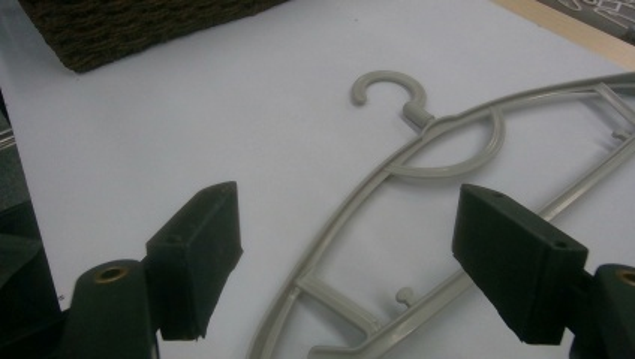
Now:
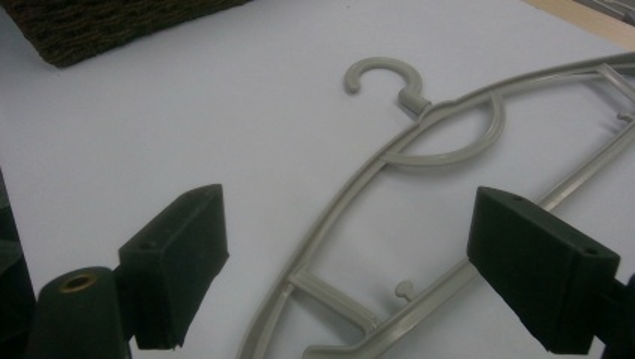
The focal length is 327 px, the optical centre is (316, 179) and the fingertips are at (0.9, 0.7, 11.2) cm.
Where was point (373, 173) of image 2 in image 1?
[377, 183]
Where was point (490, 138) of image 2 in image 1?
[490, 152]
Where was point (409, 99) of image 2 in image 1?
[413, 112]
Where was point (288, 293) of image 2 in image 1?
[295, 296]
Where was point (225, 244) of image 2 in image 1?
[239, 241]
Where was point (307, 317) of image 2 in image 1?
[313, 319]
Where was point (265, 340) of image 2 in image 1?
[273, 340]
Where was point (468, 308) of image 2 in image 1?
[464, 315]
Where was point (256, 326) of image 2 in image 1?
[265, 327]
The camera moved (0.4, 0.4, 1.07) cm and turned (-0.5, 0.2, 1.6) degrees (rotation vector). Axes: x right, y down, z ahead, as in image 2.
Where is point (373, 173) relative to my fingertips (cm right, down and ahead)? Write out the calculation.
In image 1: (377, 183)
Lens distortion: small
Without the rotation = (377, 183) rotated by (0.5, -0.2, -1.6) degrees = (376, 178)
Parallax in y = 178 − 173 = 5 px, too small to triangulate
Estimated depth ≈ 21.9 cm
Right of the camera = (x − centre x) × depth ÷ focal length = (373 − 316) × 21.9 ÷ 327 = 3.8 cm
Down from the camera = (y − centre y) × depth ÷ focal length = (173 − 179) × 21.9 ÷ 327 = -0.4 cm
From the fingertips = (right, down, depth) − fingertips = (3.8, -0.4, 21.9) − (0.9, 0.7, 11.2) = (2.9, -1.1, 10.7) cm
Between the fingers? no
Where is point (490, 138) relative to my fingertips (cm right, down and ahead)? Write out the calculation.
In image 1: (490, 152)
Lens distortion: small
Without the rotation = (490, 152) rotated by (0.5, -0.2, -1.6) degrees = (488, 144)
Parallax in y = 144 − 138 = 6 px, too small to triangulate
Estimated depth ≈ 23.3 cm
Right of the camera = (x − centre x) × depth ÷ focal length = (490 − 316) × 23.3 ÷ 327 = 12.4 cm
Down from the camera = (y − centre y) × depth ÷ focal length = (138 − 179) × 23.3 ÷ 327 = -2.9 cm
From the fingertips = (right, down, depth) − fingertips = (12.4, -2.9, 23.3) − (0.9, 0.7, 11.2) = (11.5, -3.6, 12.1) cm
Between the fingers? no
